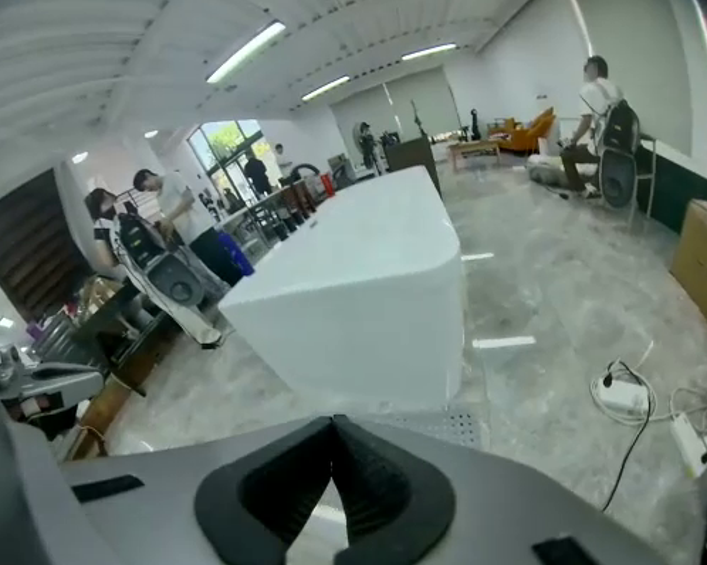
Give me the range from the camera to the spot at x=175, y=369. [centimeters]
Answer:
146.3 centimeters
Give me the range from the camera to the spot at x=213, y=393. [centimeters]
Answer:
107.8 centimeters
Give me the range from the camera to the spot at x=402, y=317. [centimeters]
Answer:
49.8 centimeters
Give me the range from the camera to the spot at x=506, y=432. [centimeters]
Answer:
51.7 centimeters
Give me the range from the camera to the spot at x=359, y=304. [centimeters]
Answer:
50.7 centimeters
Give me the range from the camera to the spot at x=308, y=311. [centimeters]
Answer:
56.3 centimeters
